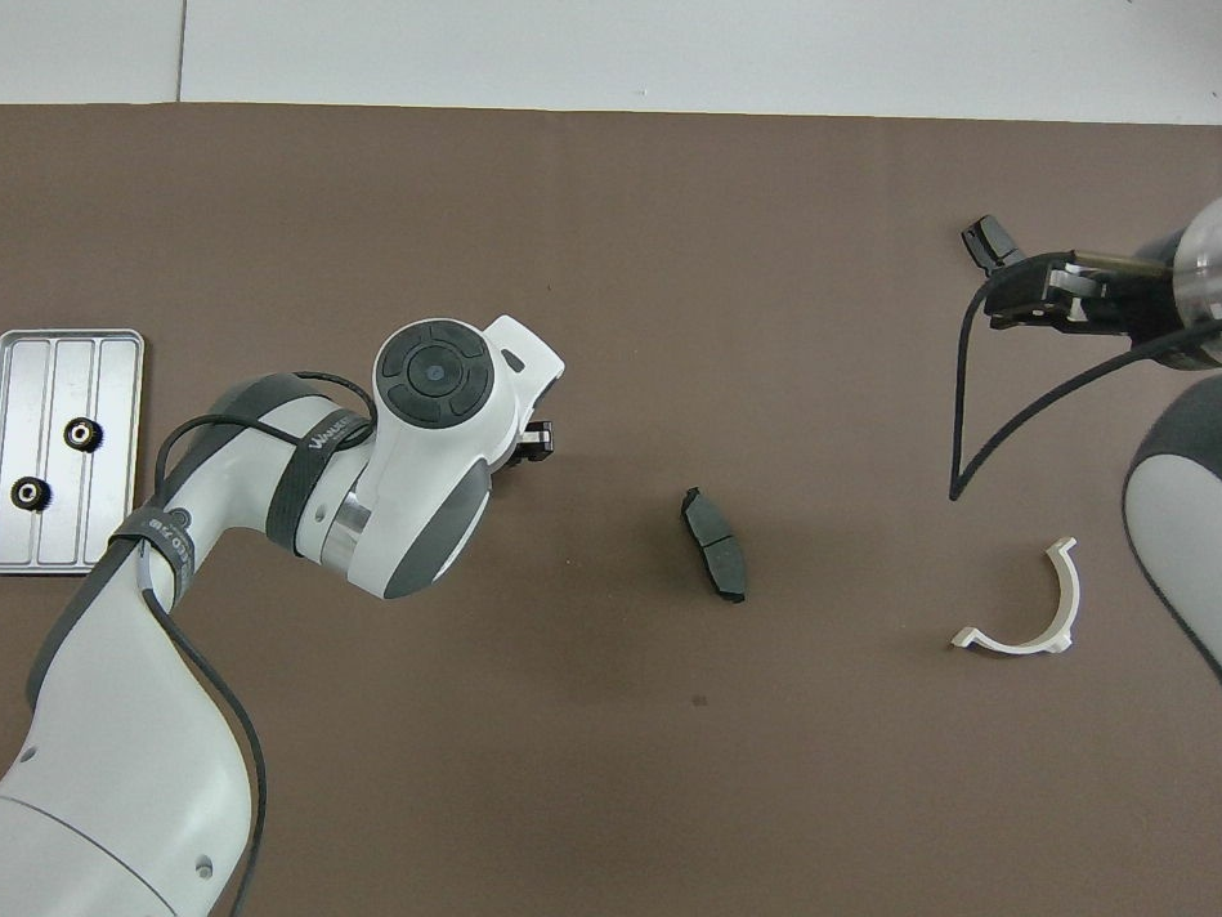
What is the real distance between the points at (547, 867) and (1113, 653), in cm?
58.3
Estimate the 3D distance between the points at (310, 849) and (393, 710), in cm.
14.5
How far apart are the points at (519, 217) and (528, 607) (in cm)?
39.9
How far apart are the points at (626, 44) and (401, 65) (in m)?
0.24
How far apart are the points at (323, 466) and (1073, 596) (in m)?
0.73
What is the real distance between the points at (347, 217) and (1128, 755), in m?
0.94
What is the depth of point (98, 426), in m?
0.87
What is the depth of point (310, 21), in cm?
94.3
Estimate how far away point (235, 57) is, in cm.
93.6
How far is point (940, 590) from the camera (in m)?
0.86
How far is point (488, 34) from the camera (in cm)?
94.3
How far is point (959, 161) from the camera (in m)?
0.93
